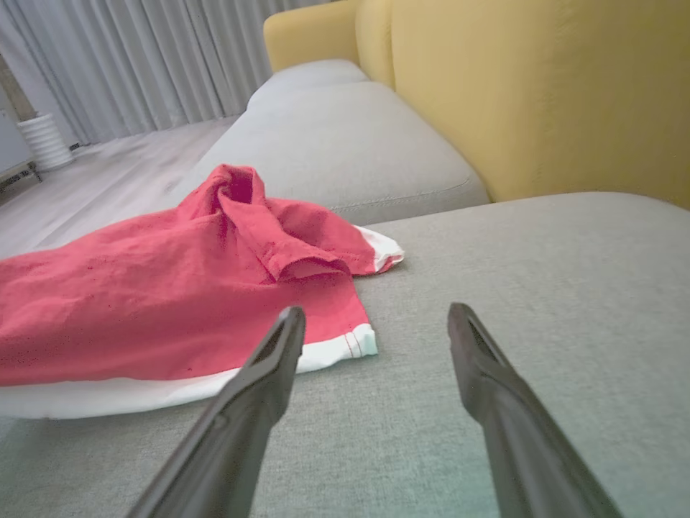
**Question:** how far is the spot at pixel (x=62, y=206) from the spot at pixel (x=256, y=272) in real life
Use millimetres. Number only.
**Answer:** 2250

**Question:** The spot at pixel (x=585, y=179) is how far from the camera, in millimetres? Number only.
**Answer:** 463

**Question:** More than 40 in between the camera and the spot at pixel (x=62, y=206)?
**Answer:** yes

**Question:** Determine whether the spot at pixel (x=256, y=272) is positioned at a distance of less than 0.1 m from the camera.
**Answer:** no

